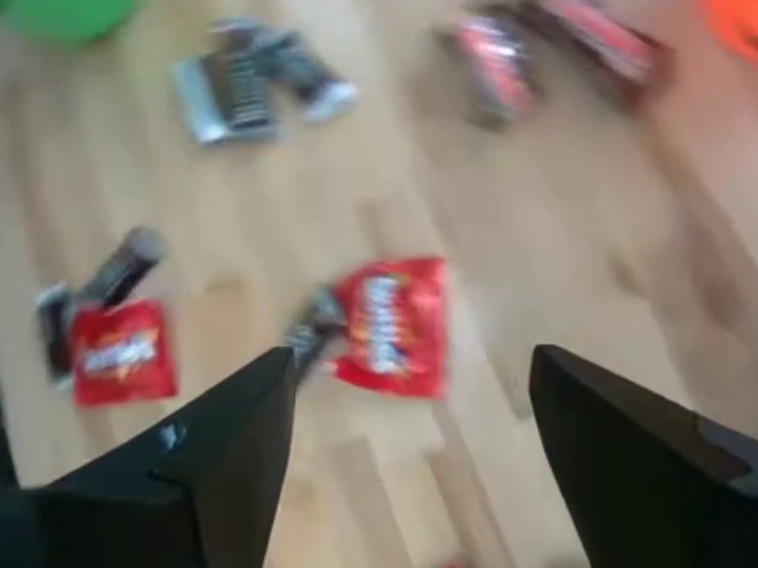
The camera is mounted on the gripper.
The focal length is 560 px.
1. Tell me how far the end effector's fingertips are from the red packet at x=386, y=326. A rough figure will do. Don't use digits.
twenty-one centimetres
